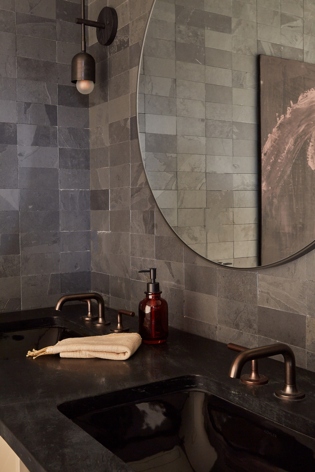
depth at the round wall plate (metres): 2.05
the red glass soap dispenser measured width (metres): 0.07
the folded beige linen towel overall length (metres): 0.26
